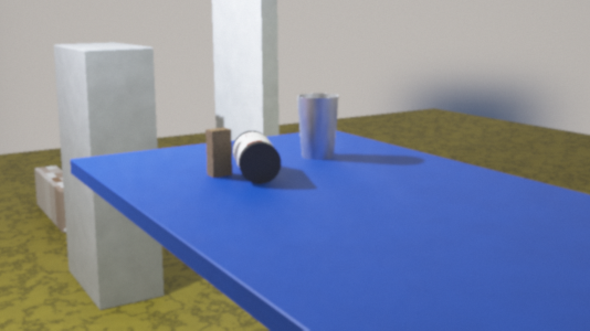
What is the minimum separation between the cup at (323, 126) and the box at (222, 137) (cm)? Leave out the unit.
16.8
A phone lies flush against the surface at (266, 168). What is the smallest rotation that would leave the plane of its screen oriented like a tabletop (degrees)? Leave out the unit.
90
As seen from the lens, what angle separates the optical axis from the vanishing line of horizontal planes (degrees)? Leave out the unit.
13
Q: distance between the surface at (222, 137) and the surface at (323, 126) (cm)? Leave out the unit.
20.9
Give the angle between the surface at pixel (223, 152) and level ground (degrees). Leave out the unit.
90
